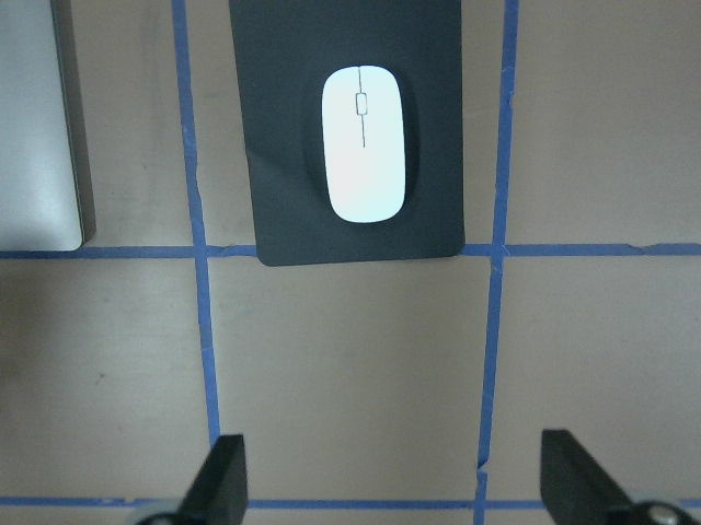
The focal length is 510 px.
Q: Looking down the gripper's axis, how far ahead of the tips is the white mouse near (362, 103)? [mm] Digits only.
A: 219
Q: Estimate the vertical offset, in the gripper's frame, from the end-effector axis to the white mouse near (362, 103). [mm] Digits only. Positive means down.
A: -148
